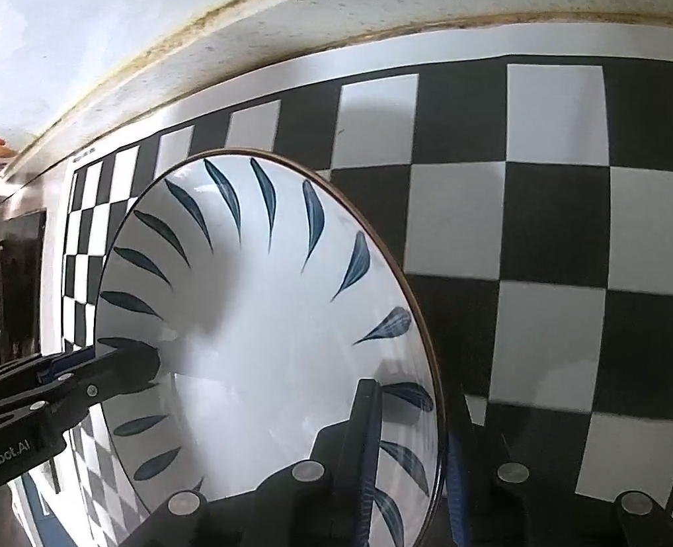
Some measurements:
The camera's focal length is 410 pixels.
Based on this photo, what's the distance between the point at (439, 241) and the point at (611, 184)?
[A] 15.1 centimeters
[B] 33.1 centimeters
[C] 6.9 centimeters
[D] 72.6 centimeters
C
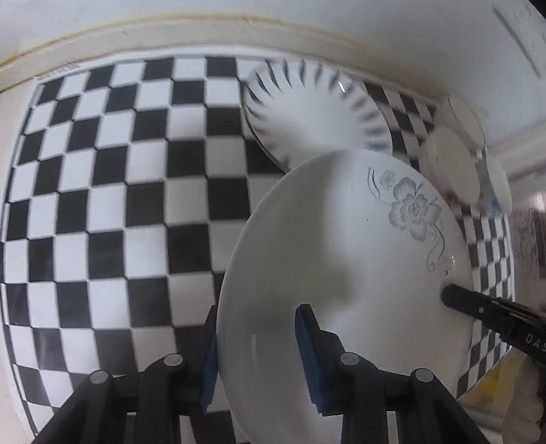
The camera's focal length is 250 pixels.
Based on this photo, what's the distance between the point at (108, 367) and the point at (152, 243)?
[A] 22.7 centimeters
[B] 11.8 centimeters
B
